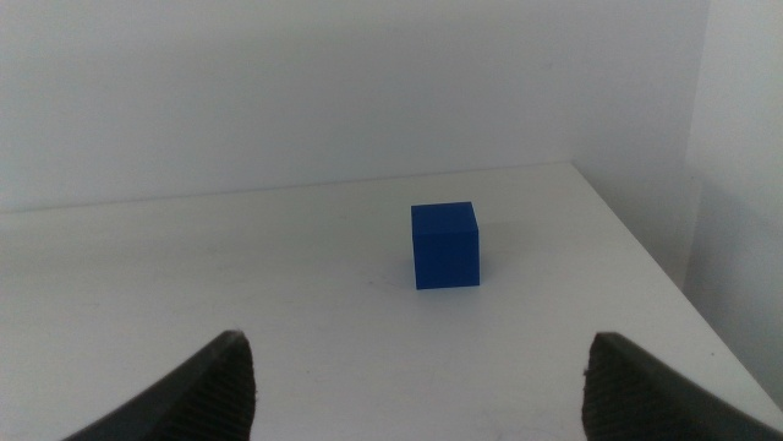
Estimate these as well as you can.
For alignment with the blue cube at (444, 221), is a left correction of the hand required? (yes/no) Answer: no
